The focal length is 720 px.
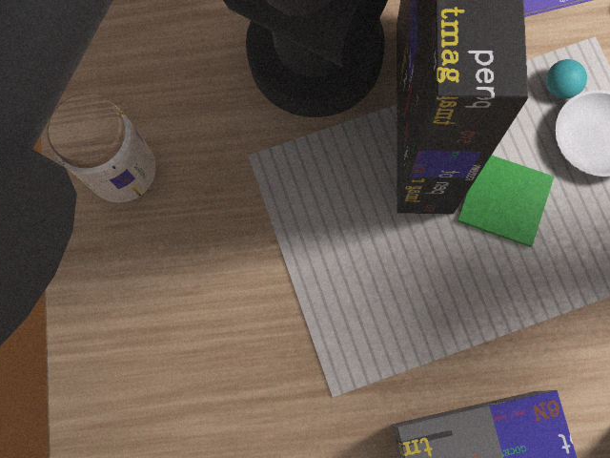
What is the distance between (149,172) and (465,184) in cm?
29.2

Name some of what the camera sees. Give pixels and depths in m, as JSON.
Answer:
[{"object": "bowl", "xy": [601, 133], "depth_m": 0.693}, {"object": "tile", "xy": [507, 200], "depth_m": 0.678}, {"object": "ball", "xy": [566, 78], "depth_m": 0.674}]

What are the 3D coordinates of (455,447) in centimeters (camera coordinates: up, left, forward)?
(-17.3, -11.9, 57.1)

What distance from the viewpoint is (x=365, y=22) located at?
0.594 meters

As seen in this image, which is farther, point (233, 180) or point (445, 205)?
point (233, 180)

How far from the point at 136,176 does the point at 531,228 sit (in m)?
0.366

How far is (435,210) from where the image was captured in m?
0.672

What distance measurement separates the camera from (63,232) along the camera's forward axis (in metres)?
0.321

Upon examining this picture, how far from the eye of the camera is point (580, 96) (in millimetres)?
685

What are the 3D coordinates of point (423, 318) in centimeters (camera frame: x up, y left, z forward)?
(-8.2, -10.9, 66.3)

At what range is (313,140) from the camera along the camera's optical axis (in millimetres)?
706

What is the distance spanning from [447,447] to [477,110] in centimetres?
27.8

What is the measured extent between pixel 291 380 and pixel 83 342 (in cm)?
19.5

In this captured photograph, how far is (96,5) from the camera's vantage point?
0.273m

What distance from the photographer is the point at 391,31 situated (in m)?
0.733

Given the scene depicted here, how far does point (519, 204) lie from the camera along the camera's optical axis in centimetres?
67.7
